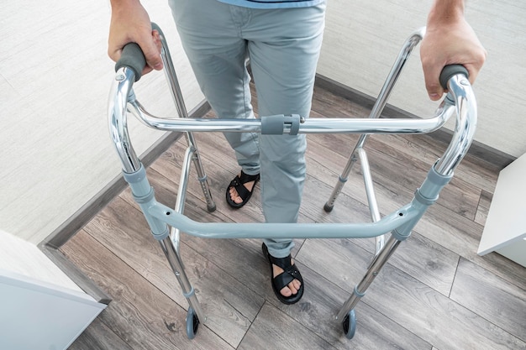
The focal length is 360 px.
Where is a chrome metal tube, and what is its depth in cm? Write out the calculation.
Position in the image: (302, 127)
Opposite edges: (128, 107), (441, 125)
Size in the image = sqrt((441 - 128)^2 + (125 - 107)^2) = 314 px
Actual size ≈ 46.0 cm
Distance from the camera = focal length * actual size / size in the image = 360 * 46.0 / 314 = 52.7 cm
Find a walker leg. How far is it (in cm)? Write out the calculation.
Position in the image: (184, 114)
Opposite edges: (155, 25), (211, 211)
Size in the image = sqrt((211 - 155)^2 + (211 - 25)^2) = 194 px
Actual size ≈ 44.2 cm
Distance from the camera = focal length * actual size / size in the image = 360 * 44.2 / 194 = 82.0 cm
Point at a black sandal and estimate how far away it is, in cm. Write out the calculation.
Position in the image: (284, 277)
Opposite edges: (264, 243), (295, 302)
Size in the image = sqrt((295 - 264)^2 + (302 - 243)^2) = 67 px
Actual size ≈ 19.6 cm
Distance from the camera = focal length * actual size / size in the image = 360 * 19.6 / 67 = 105.3 cm
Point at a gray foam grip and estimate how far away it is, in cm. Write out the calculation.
Position in the image: (132, 60)
Opposite edges: (127, 44), (138, 79)
Size in the image = sqrt((138 - 127)^2 + (79 - 44)^2) = 37 px
Actual size ≈ 5.5 cm
Distance from the camera = focal length * actual size / size in the image = 360 * 5.5 / 37 = 53.5 cm
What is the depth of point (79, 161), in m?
1.131
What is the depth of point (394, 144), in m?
1.472
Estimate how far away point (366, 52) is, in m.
1.446
